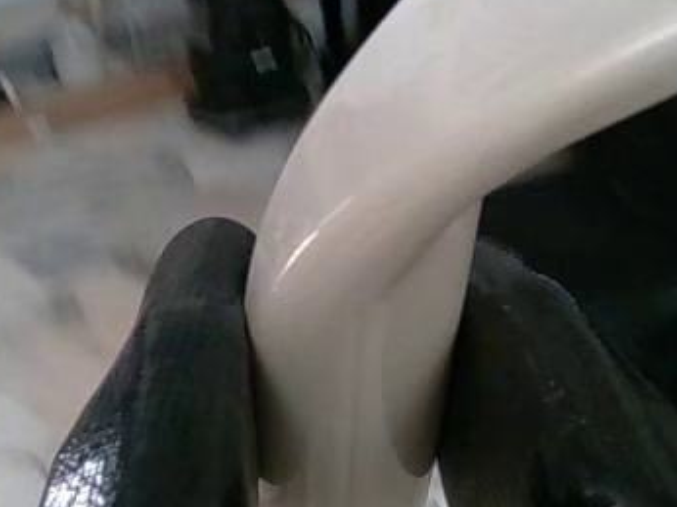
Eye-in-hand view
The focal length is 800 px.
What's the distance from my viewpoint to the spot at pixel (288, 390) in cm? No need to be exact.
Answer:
8 centimetres
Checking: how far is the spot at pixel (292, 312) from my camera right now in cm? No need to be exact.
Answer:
7 centimetres
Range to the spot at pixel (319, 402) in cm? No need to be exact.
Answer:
7 centimetres
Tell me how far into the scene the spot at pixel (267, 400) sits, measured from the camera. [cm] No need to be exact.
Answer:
8 centimetres
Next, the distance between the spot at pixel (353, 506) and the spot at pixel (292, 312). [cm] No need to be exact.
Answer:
3 centimetres
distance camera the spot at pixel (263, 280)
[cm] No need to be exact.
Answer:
7 centimetres
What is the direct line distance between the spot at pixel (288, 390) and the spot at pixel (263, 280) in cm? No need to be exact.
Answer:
1 centimetre
